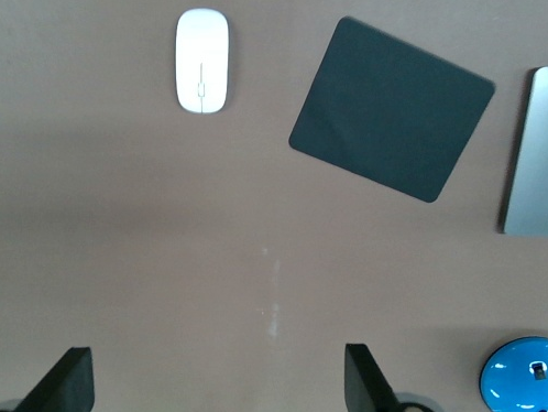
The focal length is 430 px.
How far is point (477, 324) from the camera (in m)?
0.600
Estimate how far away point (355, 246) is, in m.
0.562
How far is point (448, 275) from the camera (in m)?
0.576
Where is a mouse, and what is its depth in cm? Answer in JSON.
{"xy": [201, 30], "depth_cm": 46.7}
